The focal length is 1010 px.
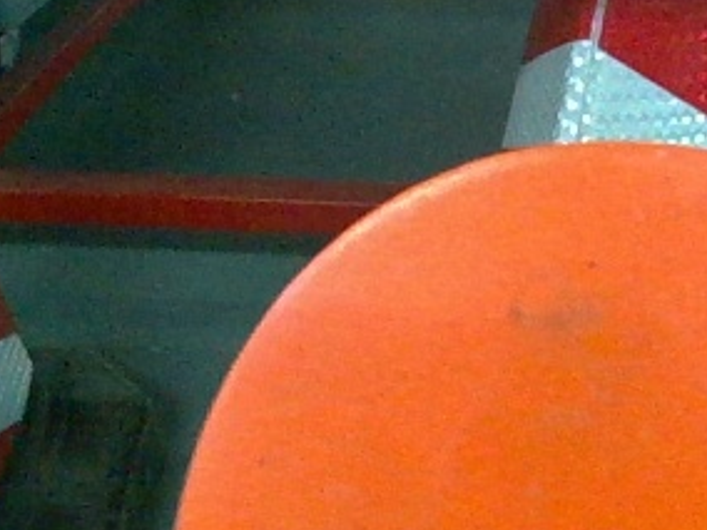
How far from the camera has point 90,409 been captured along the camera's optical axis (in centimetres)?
84.9

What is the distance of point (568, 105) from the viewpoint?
542 millimetres

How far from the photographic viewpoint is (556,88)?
0.55 metres

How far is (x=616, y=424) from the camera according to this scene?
0.222 feet

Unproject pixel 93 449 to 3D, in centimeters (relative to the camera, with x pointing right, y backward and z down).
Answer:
(-20.1, -81.6, 14.3)

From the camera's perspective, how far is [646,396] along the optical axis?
68 mm

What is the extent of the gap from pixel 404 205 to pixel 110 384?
0.83 metres

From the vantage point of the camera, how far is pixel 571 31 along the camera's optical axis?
535mm

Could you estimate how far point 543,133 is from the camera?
0.56 meters

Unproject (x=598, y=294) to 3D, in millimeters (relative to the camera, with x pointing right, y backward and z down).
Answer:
(18, -72, 2)

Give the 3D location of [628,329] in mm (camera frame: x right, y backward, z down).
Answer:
(20, -70, 5)

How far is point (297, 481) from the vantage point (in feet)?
0.24

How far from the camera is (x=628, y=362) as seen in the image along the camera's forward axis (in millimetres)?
69
